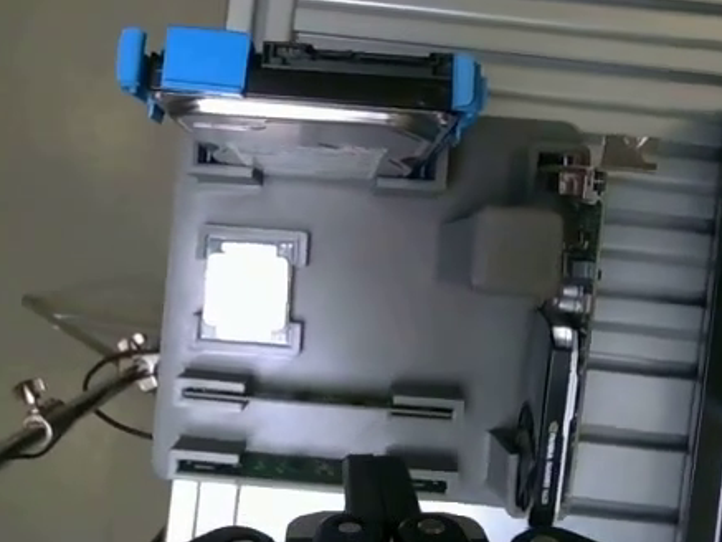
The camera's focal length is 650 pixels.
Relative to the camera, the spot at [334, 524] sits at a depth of 0.111 m.
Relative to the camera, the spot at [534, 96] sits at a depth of 0.361 m.
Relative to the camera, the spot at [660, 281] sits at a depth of 0.363 m.
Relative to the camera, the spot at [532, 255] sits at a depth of 0.213 m.
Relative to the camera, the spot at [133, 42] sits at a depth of 0.186 m.
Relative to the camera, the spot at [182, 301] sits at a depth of 0.344 m.
